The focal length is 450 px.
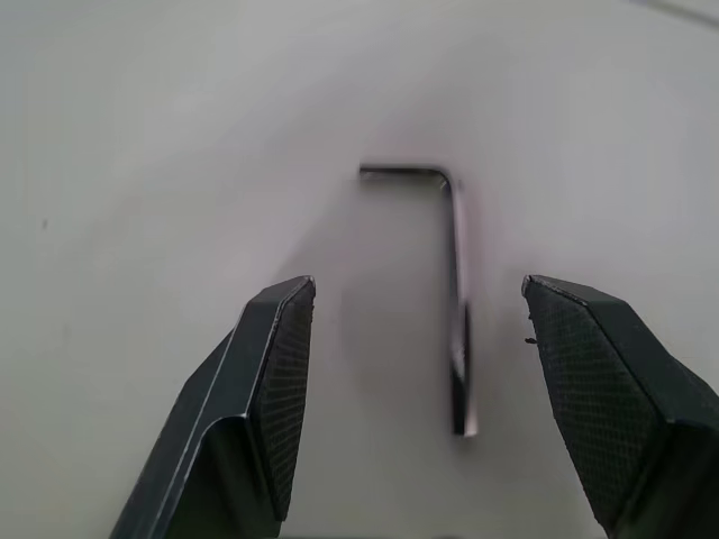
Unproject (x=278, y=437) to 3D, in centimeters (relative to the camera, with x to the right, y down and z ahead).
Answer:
(-1.1, 2.5, 6.6)

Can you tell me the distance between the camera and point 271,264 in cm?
11.5

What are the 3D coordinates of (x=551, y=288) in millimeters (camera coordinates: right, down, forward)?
(38, 4, 87)

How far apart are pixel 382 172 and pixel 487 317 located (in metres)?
0.05

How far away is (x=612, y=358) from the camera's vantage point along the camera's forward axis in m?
0.07

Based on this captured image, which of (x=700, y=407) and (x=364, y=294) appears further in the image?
(x=364, y=294)

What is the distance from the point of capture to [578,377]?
7.7 cm

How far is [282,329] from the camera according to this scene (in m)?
0.07

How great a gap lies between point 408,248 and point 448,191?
0.02 meters

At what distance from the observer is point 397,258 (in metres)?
0.11

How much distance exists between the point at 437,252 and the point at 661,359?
0.06 metres

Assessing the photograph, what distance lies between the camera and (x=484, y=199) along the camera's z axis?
4.63 inches

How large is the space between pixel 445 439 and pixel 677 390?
0.05 metres

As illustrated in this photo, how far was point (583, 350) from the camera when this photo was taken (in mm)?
74

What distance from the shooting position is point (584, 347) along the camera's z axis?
74mm

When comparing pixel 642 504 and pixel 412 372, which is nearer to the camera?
pixel 642 504

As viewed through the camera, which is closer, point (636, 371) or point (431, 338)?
point (636, 371)

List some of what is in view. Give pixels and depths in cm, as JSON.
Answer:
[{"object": "key", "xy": [456, 295], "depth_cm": 10.8}]
